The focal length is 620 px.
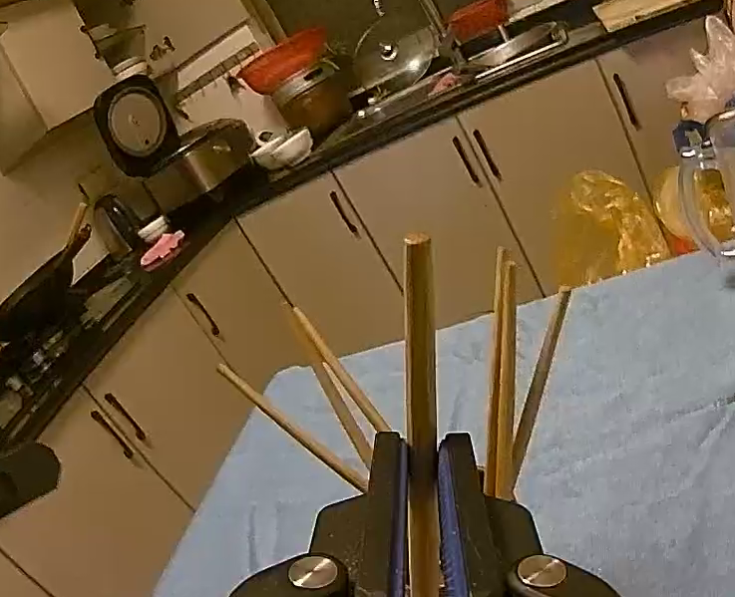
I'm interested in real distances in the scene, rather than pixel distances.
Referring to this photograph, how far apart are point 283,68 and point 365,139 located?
476 millimetres

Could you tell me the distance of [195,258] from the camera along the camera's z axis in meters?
1.568

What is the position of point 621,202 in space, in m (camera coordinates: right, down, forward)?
(0.324, -0.123, 0.731)

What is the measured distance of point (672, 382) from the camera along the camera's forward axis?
16.67 inches

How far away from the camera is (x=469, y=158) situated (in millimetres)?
1479

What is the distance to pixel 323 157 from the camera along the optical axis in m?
1.601

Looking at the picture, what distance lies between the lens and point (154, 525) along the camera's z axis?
119.8 centimetres

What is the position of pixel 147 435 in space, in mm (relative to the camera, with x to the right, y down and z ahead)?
(-487, 299, 1268)

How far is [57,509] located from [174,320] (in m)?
0.566

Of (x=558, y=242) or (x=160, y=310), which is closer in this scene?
(x=558, y=242)

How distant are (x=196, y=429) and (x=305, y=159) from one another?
0.770m

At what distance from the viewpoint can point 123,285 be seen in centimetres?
152.3

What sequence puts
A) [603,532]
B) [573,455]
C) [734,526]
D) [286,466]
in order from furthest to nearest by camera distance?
[286,466]
[573,455]
[603,532]
[734,526]

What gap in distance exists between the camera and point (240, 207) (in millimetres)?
1717

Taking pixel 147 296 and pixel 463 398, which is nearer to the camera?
pixel 463 398

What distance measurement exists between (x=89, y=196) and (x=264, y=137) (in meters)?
0.650

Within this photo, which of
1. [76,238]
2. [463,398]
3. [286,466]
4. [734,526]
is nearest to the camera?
[734,526]

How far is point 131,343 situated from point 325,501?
935mm

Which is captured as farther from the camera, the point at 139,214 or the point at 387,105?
the point at 139,214

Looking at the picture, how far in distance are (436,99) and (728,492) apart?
1.309 metres

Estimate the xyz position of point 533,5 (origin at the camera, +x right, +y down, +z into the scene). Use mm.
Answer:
(512, -929, 1733)

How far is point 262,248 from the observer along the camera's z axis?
1.793 metres

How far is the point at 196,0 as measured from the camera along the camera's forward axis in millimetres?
1939
